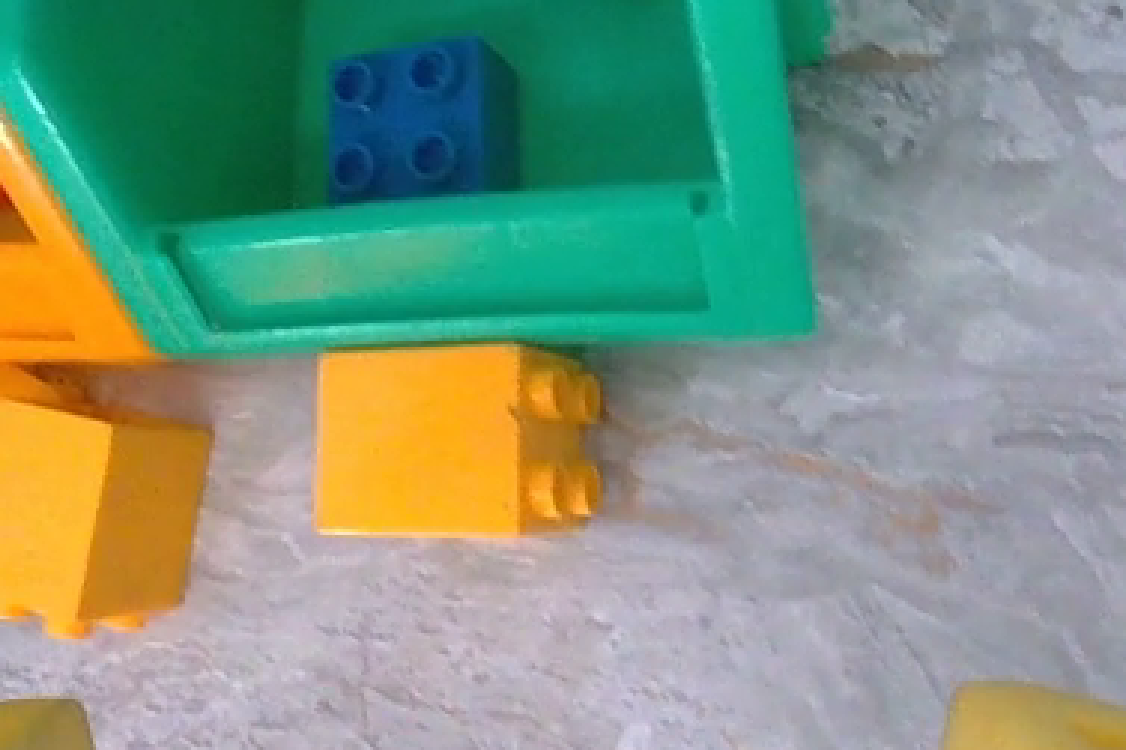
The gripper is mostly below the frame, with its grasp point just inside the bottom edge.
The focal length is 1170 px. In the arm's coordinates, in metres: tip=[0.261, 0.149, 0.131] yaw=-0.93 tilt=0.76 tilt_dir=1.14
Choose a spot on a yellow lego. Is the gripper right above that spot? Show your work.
Yellow lego: pixel (452, 440)
Going straight down, the gripper lands at: (800, 640)
Error right in the picture ≈ -0.048 m
Error up in the picture ≈ 0.034 m
Picture right, in the arm's axes = (cos(yaw), sin(yaw)) = (cos(-0.93), sin(-0.93)) = (0.598, -0.802)
Picture up, in the arm's axes = (-sin(yaw), cos(yaw)) = (0.802, 0.598)
Move = error right * picture right + error up * picture up = -0.048 * (0.598, -0.802) + 0.034 * (0.802, 0.598) = (-0.001, 0.059) m
Target = tip + move = (0.261, 0.149) + (-0.001, 0.059) = (0.260, 0.208) m
Distance to move = sqrt((-0.001)^2 + 0.059^2) = 0.059 m
Lined up (within 0.02 m)? 0.059 >= 0.02, so no
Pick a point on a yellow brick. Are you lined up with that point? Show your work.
Yellow brick: pixel (79, 536)
Going straight down, the gripper lands at: (800, 640)
Error right in the picture ≈ -0.128 m
Error up in the picture ≈ 0.019 m
Picture right, in the arm's axes = (cos(yaw), sin(yaw)) = (cos(-0.93), sin(-0.93)) = (0.598, -0.802)
Picture up, in the arm's axes = (-sin(yaw), cos(yaw)) = (0.802, 0.598)
Move = error right * picture right + error up * picture up = -0.128 * (0.598, -0.802) + 0.019 * (0.802, 0.598) = (-0.061, 0.114) m
Target = tip + move = (0.261, 0.149) + (-0.061, 0.114) = (0.200, 0.263) m
Distance to move = sqrt((-0.061)^2 + 0.114^2) = 0.129 m
Lined up (within 0.02 m)? 0.129 >= 0.02, so no
